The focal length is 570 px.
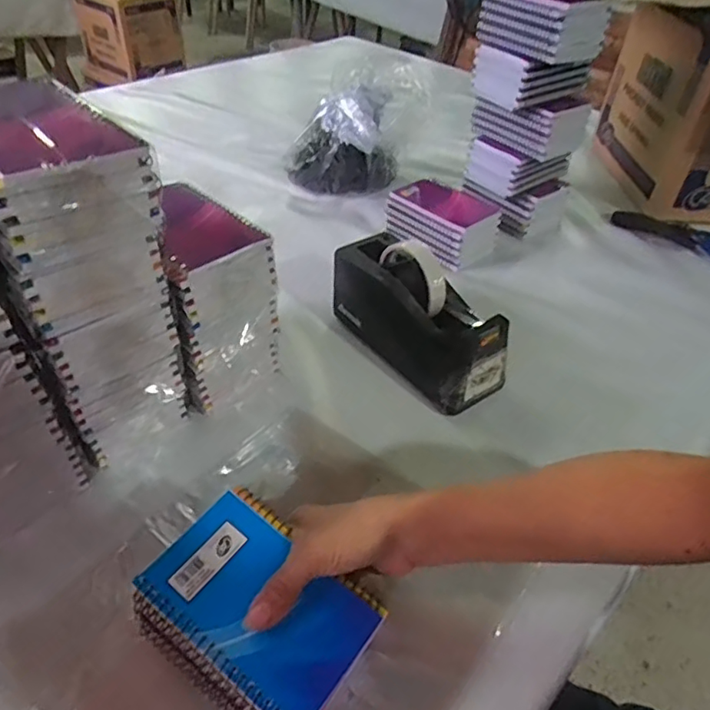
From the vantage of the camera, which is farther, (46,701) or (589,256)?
(589,256)

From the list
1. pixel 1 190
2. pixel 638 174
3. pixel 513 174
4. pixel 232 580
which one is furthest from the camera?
pixel 638 174

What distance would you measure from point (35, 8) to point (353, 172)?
184.3cm

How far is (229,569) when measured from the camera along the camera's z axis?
356 millimetres

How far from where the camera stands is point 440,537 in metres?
0.360

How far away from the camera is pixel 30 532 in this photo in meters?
0.444

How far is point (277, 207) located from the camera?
0.826m

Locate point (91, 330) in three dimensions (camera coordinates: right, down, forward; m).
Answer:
(-0.178, -0.016, 0.381)

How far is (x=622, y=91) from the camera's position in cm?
91.8

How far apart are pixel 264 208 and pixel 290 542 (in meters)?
0.580

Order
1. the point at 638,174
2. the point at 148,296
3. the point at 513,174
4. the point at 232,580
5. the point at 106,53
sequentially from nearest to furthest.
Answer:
the point at 232,580 < the point at 148,296 < the point at 513,174 < the point at 638,174 < the point at 106,53

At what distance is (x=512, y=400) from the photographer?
589 millimetres

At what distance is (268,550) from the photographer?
0.366 metres

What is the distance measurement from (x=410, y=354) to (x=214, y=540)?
0.898 feet

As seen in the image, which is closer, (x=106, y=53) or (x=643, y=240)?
(x=643, y=240)

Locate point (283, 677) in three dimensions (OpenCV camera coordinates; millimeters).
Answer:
(-40, 182, 320)

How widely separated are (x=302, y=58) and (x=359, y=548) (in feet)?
4.024

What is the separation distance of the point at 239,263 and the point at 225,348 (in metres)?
0.087

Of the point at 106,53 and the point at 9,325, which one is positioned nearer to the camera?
the point at 9,325

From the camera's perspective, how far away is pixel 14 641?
0.372 meters

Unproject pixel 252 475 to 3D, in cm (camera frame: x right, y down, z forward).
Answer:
(-8.9, 10.4, 48.9)

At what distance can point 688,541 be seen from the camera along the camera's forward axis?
13.30 inches

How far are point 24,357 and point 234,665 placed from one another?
0.229m
